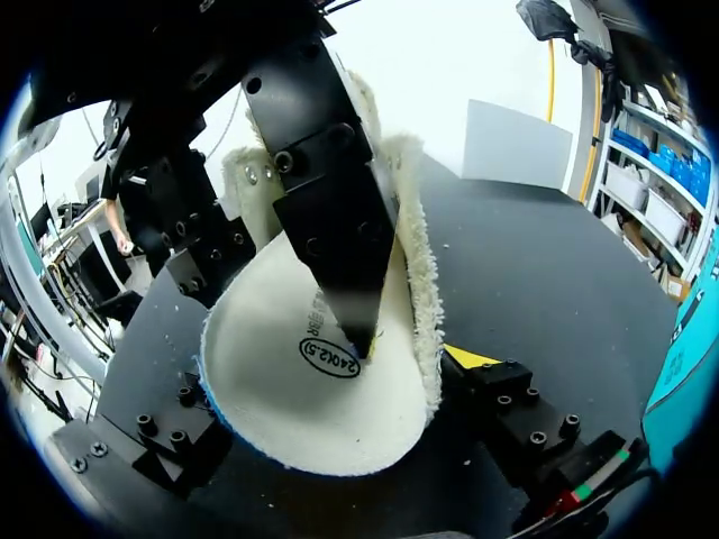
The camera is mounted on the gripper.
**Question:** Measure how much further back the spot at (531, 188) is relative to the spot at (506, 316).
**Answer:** 0.211 m

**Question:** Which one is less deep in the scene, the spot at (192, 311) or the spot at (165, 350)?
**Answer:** the spot at (165, 350)

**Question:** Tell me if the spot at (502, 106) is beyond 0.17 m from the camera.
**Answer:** yes

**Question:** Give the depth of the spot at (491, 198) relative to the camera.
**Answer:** 0.294 m

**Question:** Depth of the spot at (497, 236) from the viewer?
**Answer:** 0.215 m

